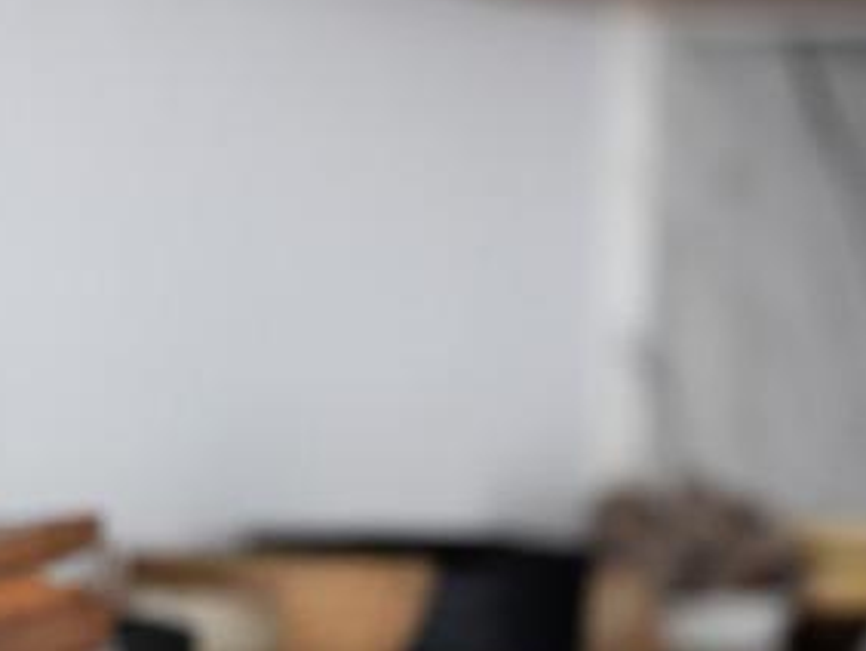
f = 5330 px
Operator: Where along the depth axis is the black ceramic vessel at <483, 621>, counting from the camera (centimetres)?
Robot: 236.2cm
